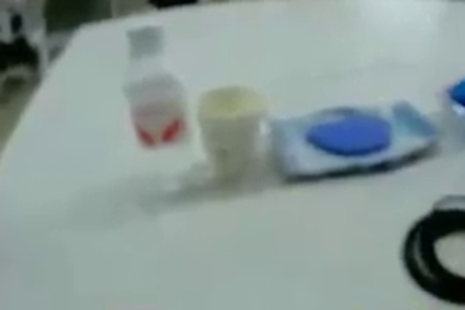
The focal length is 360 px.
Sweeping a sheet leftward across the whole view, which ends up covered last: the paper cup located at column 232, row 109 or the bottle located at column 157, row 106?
the bottle
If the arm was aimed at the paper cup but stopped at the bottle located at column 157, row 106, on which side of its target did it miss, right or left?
left
